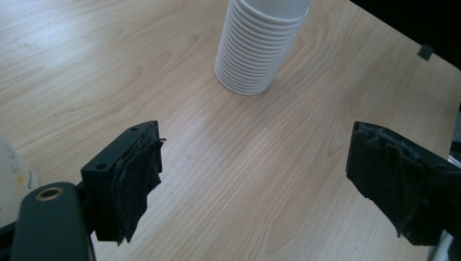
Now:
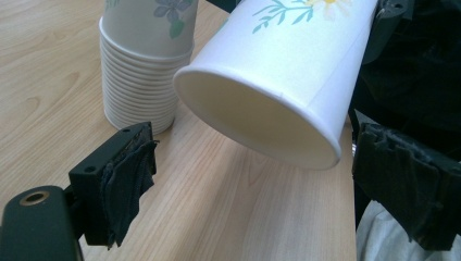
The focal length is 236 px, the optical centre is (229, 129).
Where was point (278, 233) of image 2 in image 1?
[350, 201]
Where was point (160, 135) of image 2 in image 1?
[256, 96]
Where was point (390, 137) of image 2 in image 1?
on the gripper
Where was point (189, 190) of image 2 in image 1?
[275, 145]
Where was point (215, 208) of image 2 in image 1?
[295, 165]
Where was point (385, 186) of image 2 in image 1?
on the gripper
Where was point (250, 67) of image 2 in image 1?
moved
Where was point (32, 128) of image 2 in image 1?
[165, 74]
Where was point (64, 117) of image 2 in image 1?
[186, 70]
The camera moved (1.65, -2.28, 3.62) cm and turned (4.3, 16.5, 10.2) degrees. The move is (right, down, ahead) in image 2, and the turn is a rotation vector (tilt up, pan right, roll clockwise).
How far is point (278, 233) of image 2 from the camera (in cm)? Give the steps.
In image 1: (350, 201)
Lens distortion: small
With the camera's turn undone = (350, 201) rotated by (-4.3, -16.5, -10.2) degrees = (286, 197)
Disparity in y = 197 − 233 = -36 px
Pixels from centre = 197 − 129 = 68 px
Depth = (focal length × move down − pixels from centre × move ahead) ÷ disparity = (236 × (-2.28) − 68 × 3.62) ÷ (-36) = (-538.08 − 246.16) ÷ (-36) = -784.24 ÷ (-36) = 21.8 cm
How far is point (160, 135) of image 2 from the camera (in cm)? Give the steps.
In image 1: (256, 96)
Lens distortion: small
With the camera's turn undone = (256, 96) rotated by (-4.3, -16.5, -10.2) degrees = (183, 115)
Disparity in x = 183 − 160 = 23 px
Pixels from centre = 183 − 229 = -46 px
Depth = (focal length × move right − pixels from centre × move ahead) ÷ disparity = (236 × 1.65 − (-46) × 3.62) ÷ 23 = (389.4 − (-166.52)) ÷ 23 = 555.92 ÷ 23 = 24.2 cm
